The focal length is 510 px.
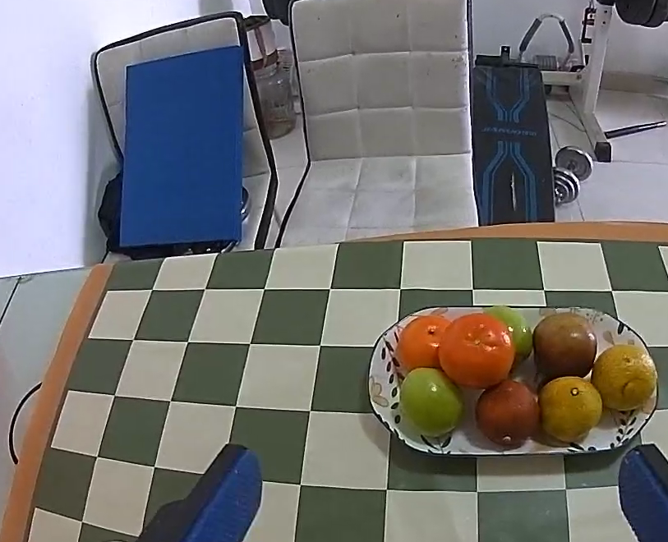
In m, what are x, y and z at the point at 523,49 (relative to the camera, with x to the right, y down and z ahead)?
(0.780, -0.986, 1.935)

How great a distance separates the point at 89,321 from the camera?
0.616 meters

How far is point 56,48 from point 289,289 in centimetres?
87.7

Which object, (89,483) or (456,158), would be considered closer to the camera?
(89,483)

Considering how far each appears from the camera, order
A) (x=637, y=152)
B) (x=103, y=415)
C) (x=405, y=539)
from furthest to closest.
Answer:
1. (x=637, y=152)
2. (x=103, y=415)
3. (x=405, y=539)

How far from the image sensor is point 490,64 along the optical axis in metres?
1.892

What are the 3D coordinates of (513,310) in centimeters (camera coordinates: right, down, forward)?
(16.8, 3.6, 45.3)

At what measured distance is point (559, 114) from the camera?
1.997m

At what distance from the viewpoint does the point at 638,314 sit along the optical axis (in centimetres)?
47.5

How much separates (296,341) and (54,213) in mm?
785

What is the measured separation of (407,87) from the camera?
1.086 metres

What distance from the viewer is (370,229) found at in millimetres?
1056

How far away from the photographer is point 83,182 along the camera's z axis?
3.630ft

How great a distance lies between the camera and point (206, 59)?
102.7 centimetres

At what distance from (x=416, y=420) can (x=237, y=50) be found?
0.905 m

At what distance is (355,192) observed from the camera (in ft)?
3.762

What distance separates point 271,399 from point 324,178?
78.8 centimetres

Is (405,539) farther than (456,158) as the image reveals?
No

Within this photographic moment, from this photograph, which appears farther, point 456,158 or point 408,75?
point 456,158

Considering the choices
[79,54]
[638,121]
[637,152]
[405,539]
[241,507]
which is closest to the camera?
[241,507]

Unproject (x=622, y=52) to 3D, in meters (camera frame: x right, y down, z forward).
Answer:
(1.303, -1.083, 1.943)

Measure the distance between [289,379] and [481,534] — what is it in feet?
0.792

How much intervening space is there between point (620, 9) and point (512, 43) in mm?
565
